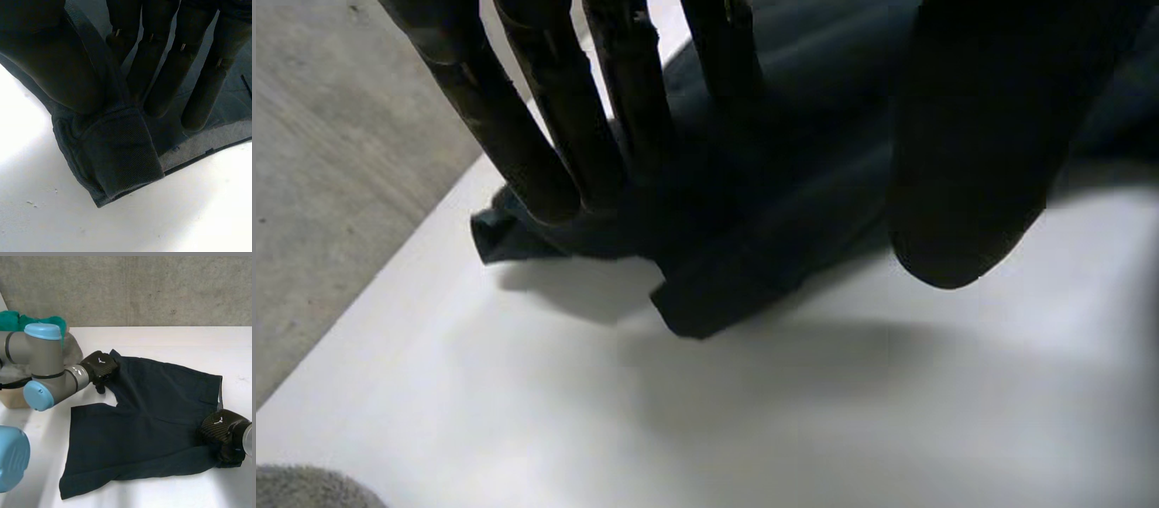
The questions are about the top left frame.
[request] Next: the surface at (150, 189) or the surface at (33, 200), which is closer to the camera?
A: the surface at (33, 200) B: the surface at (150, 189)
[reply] A
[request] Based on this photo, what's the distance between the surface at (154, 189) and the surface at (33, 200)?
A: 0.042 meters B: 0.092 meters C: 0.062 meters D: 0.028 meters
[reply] B
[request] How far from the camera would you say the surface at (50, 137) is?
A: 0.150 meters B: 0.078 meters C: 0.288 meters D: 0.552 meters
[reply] A
